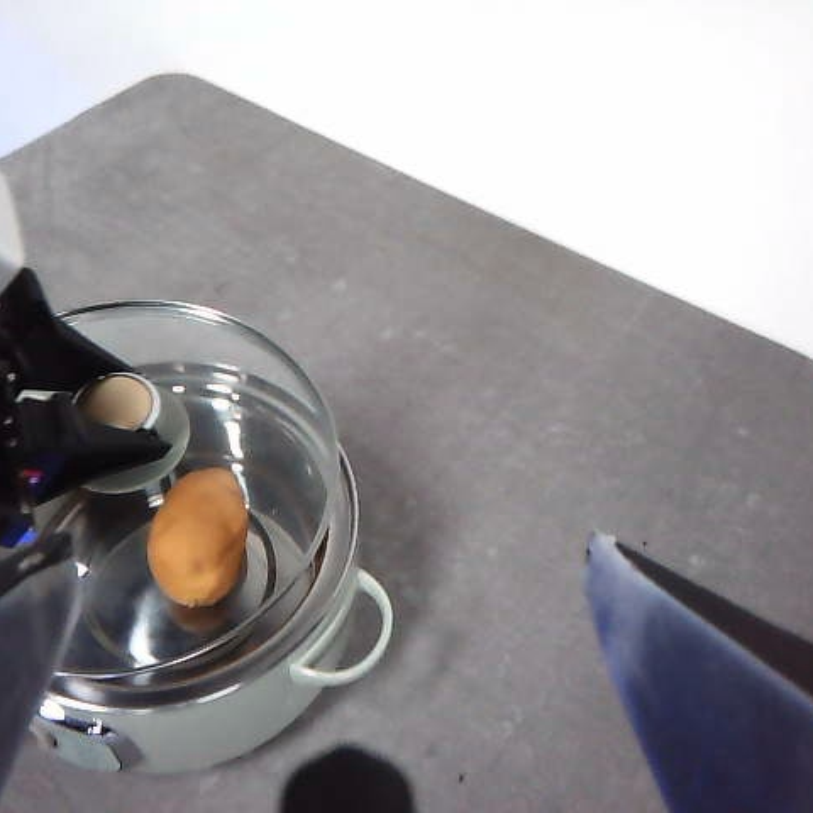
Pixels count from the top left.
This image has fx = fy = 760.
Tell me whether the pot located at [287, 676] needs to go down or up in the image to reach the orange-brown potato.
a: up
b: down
a
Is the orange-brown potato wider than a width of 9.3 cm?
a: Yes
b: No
b
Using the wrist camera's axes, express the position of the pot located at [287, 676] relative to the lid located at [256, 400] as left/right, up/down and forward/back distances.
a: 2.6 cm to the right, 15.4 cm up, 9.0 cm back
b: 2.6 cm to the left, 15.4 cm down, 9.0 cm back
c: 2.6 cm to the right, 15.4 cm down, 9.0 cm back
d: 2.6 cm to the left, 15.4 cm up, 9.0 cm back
c
